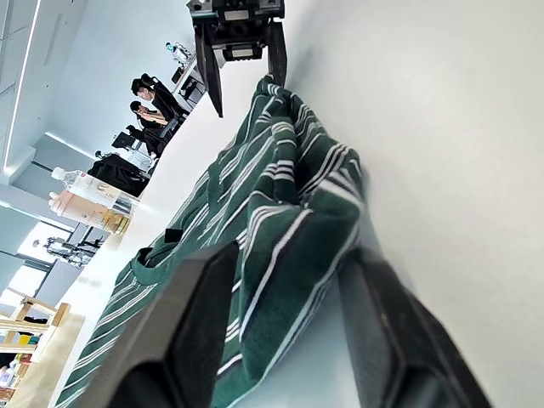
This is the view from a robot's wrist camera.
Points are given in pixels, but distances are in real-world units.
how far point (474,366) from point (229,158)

Looks like 24.2 cm.

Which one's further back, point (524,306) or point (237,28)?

Point (237,28), by depth.

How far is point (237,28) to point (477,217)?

I'd say 26.2 cm.

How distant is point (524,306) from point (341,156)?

It's about 9.5 cm.

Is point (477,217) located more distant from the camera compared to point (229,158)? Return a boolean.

False

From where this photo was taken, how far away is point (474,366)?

7.4 cm or so.

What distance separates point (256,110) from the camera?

Roughly 25.2 cm from the viewpoint.

